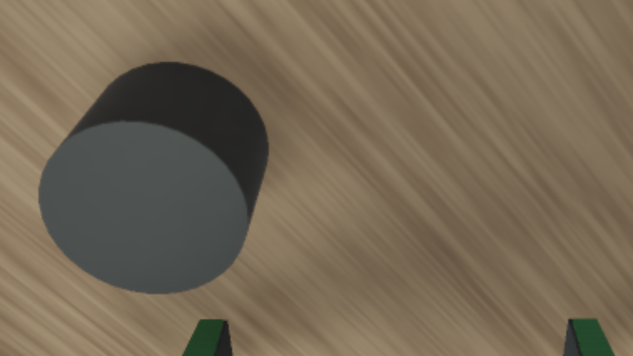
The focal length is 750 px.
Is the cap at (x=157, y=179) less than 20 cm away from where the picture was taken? yes
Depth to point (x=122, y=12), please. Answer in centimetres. approximately 12.6 cm
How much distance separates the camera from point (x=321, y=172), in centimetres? approximately 13.8 cm
